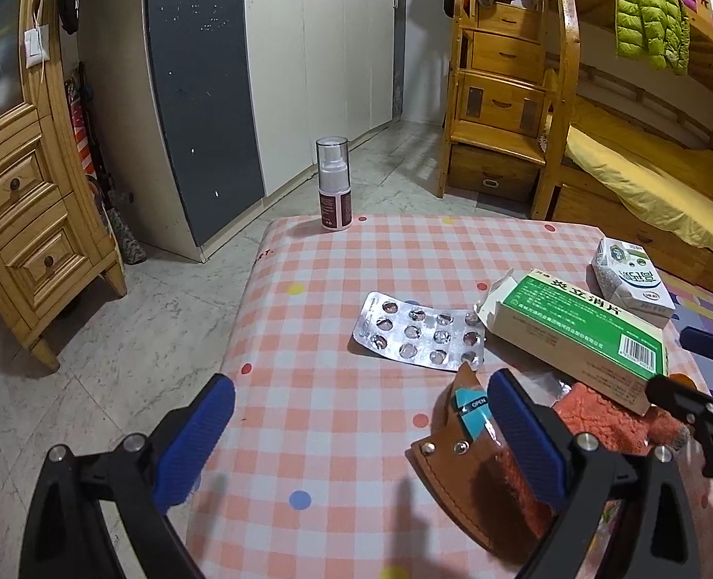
**Can you tell me which is farther away, the pink checked tablecloth at (330, 406) or point (348, 254)?**
point (348, 254)

**Compare the depth of point (318, 474) and point (284, 138). Which is farther?**
point (284, 138)

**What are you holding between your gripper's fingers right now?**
Nothing appears to be held between the gripper's fingers.

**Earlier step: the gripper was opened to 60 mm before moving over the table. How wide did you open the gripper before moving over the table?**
You opened it to 60 mm.

**What's the 3D distance point (318, 474) to point (454, 544)?**
~8.5 cm

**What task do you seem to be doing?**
Possibly picking up or tidying tabletop items

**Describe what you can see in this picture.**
A table with a pink and white checked cloth holds a bottle with a clear cap, a blister pack, boxes, a brown sheath-like item and an orange cloth, with wooden furniture and a bunk bed behind it.

**If you measured straight from the pink checked tablecloth at (330, 406) to point (172, 394) with a ruler, what would you get?**
~64.8 cm

